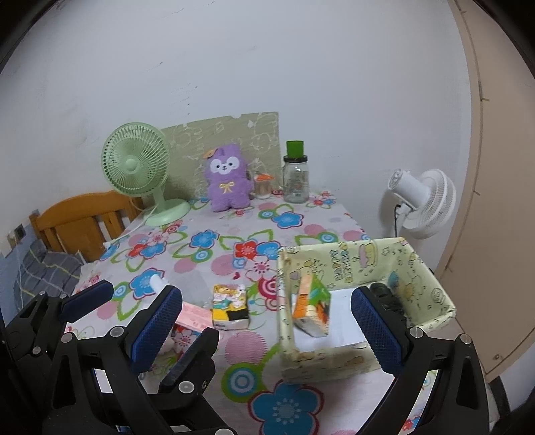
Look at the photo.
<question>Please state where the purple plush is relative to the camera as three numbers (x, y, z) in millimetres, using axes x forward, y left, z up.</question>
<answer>(598, 108, 149)</answer>
